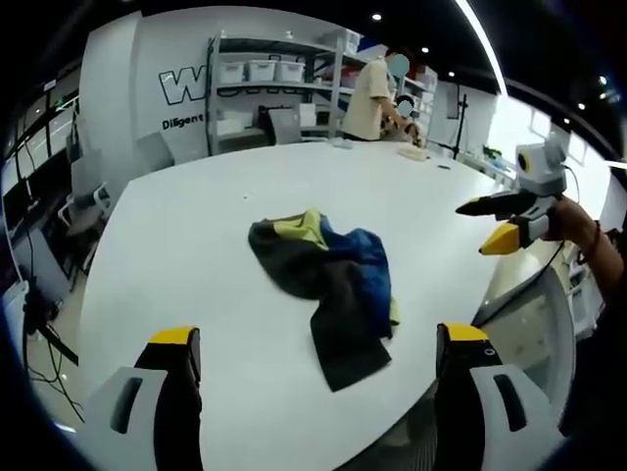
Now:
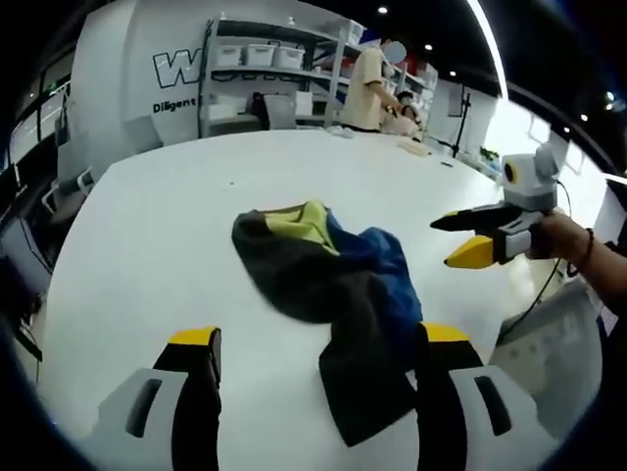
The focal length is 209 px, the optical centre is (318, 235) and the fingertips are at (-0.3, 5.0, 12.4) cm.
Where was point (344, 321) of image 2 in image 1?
[328, 297]
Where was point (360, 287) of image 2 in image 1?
[339, 272]
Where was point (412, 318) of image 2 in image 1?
[382, 294]
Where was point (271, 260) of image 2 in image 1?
[278, 256]
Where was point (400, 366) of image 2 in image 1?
[373, 332]
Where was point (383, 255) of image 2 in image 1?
[364, 249]
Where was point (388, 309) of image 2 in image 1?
[362, 288]
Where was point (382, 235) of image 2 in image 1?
[365, 234]
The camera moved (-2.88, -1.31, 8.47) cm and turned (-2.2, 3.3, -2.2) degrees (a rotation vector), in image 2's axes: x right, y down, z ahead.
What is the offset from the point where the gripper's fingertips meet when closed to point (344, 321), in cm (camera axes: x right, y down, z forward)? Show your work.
Same point in image 1: (328, 297)
Lens distortion: too large to triangulate
Estimated depth ≈ 18.5 cm
Right of the camera ≈ 2.5 cm
Down from the camera ≈ 8.2 cm
From the fingertips = (right, down, depth) − fingertips = (2.5, 8.2, 18.5) − (-0.3, 5.0, 12.4) = (2.8, 3.2, 6.1) cm
Between the fingers? no
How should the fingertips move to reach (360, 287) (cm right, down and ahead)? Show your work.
Same point in image 1: (339, 272)
Lens distortion: small
With the camera's turn undone = (339, 272) rotated by (2.2, -3.3, 2.2) degrees = (326, 264)
Shift in x = 326 − 360 = -34 px
Pixels from centre = 326 − 318 = 8 px
Depth = (focal length × move right − pixels from centre × move ahead) / shift = (209 × (-2.88) − 8 × 8.47) / (-34) = (-601.92 − 67.76) / (-34) = -669.68 / (-34) = 19.7 cm
Right of the camera ≈ 4.1 cm
Down from the camera ≈ 5.1 cm
From the fingertips = (right, down, depth) − fingertips = (4.1, 5.1, 19.7) − (-0.3, 5.0, 12.4) = (4.4, 0.1, 7.3) cm
Between the fingers? no
